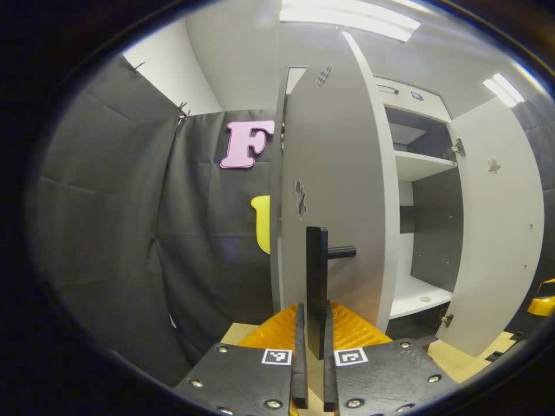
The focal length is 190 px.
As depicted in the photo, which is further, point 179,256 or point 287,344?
point 179,256

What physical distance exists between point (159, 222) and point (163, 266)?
0.19 meters

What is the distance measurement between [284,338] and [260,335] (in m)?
0.01

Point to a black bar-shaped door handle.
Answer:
(316,278)

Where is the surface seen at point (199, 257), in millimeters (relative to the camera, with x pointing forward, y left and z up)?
(604, 288, -198)

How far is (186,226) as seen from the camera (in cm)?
60.8

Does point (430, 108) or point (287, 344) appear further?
point (430, 108)

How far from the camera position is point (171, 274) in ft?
1.94

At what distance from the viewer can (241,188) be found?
0.60m

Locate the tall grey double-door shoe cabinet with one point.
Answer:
(413,167)

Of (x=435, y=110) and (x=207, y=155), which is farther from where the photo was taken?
(x=207, y=155)

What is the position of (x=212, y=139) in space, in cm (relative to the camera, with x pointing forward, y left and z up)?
(62.3, 25.3, 28.7)

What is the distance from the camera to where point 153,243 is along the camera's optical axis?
0.59 m

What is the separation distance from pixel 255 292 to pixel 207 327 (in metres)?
0.34

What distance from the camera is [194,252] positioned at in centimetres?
60.4

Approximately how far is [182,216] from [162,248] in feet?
0.55

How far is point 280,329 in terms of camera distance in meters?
0.09

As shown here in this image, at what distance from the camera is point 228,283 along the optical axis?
586 mm

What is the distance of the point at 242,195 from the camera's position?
59.9 cm
